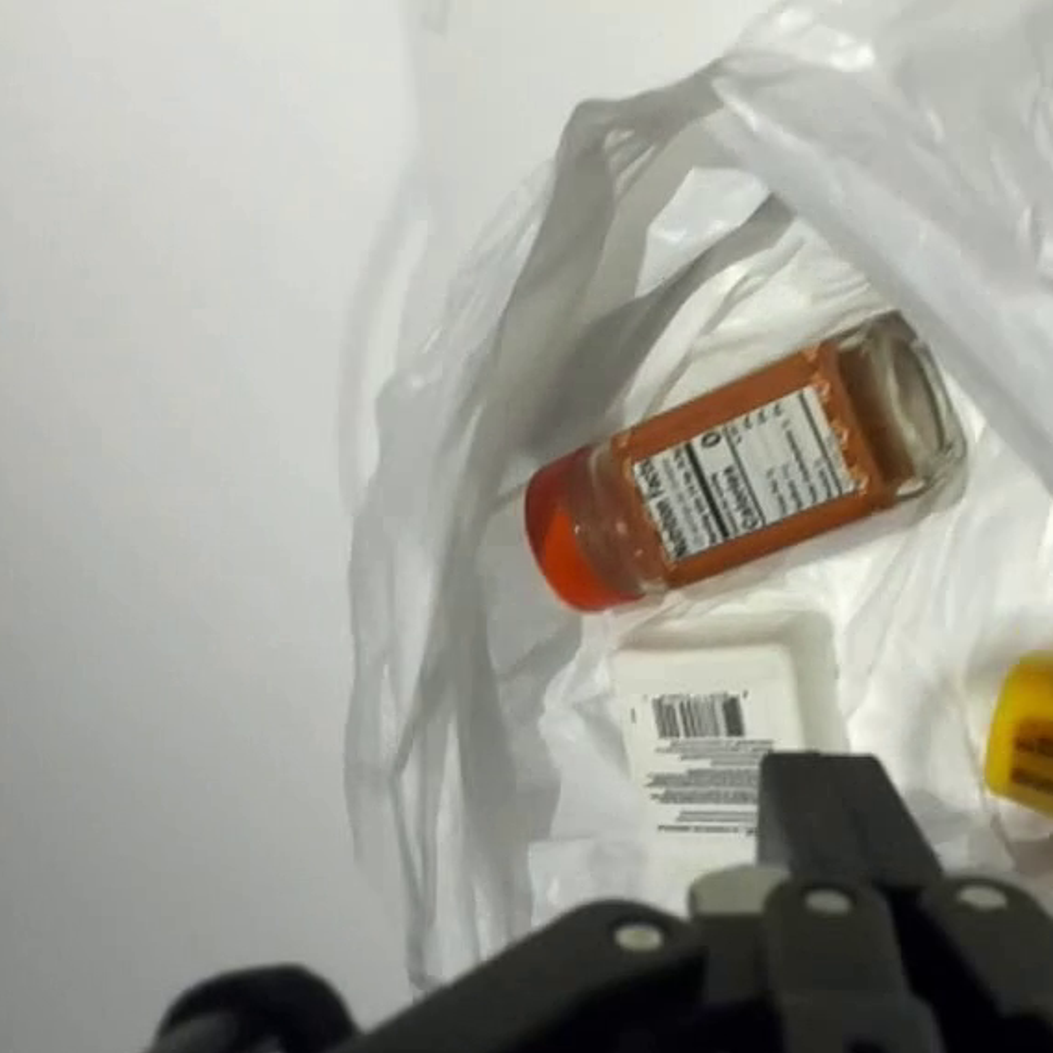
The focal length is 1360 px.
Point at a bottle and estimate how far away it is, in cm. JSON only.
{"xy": [809, 443], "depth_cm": 32.0}
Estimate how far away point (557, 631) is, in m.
0.41
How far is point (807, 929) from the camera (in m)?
0.12
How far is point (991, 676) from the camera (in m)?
0.35
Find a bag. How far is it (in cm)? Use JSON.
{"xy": [974, 156], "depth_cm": 25.5}
